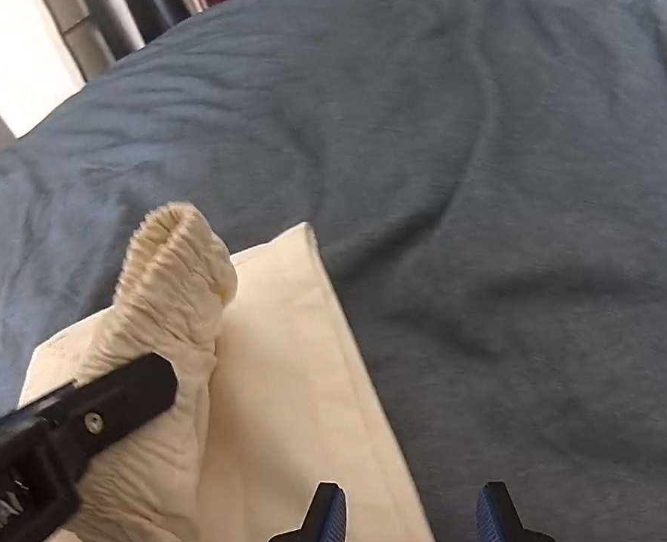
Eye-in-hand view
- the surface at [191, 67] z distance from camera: 27 inches
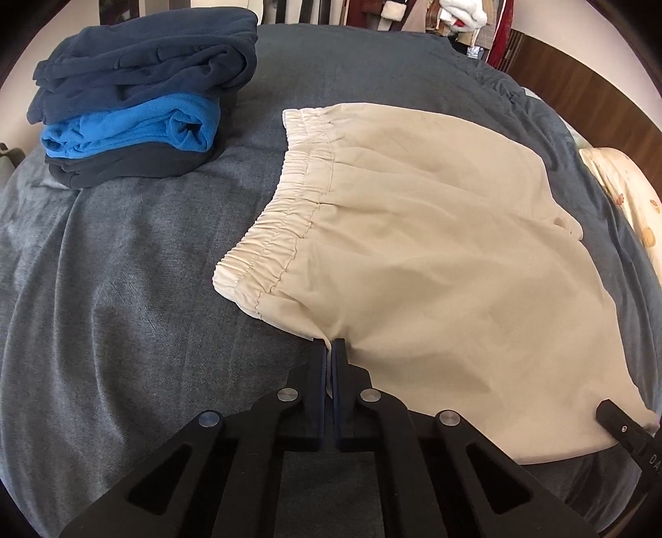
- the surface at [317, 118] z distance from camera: 9 inches
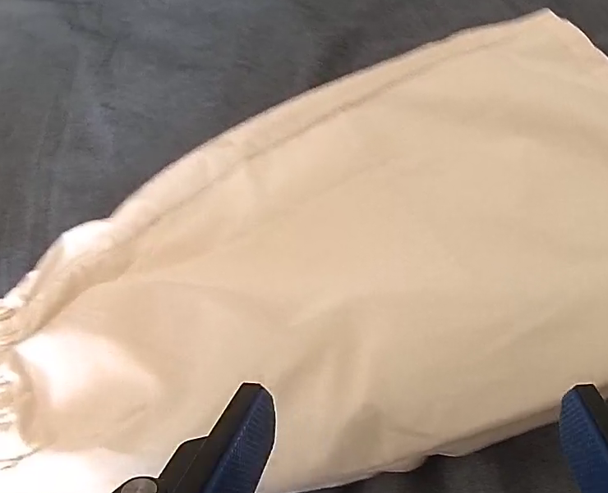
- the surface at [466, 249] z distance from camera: 8 inches
